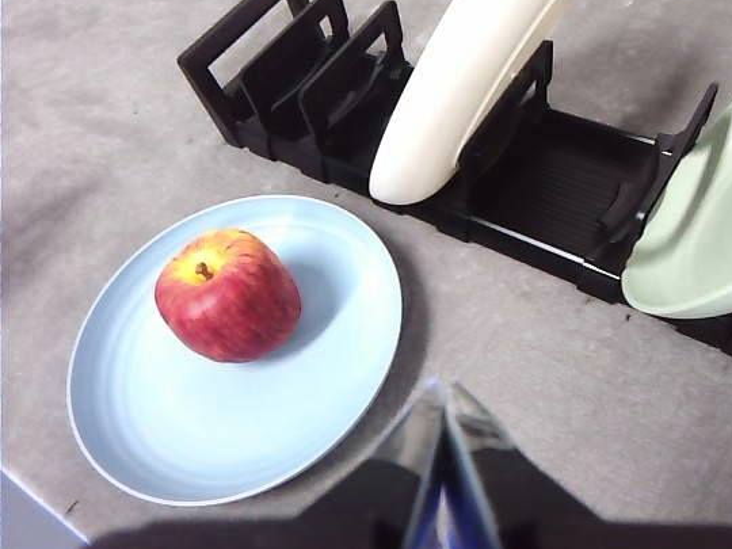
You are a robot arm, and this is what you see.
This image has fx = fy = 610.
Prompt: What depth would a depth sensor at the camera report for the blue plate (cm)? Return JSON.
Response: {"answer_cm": 34.6}

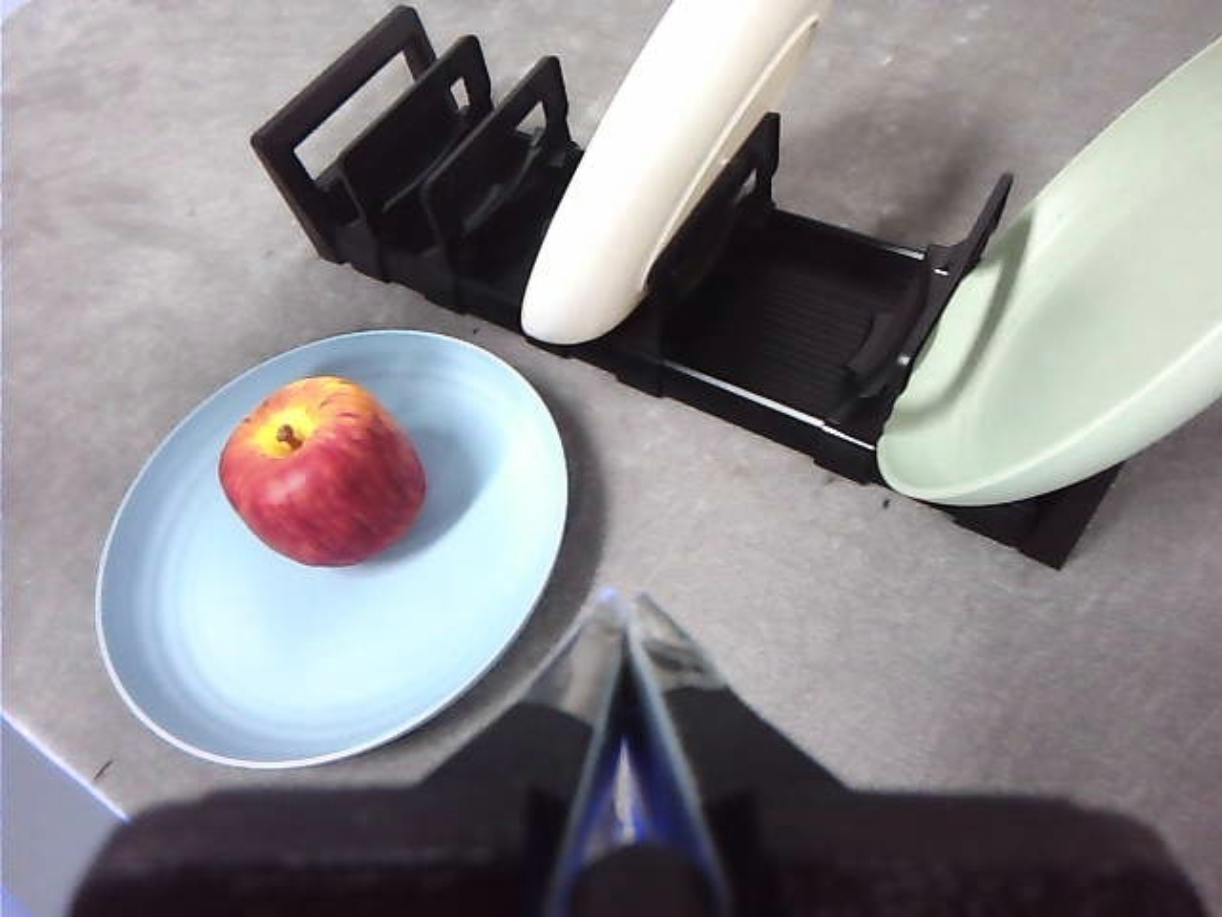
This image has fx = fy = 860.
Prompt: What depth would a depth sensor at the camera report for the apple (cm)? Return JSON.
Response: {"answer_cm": 31.4}

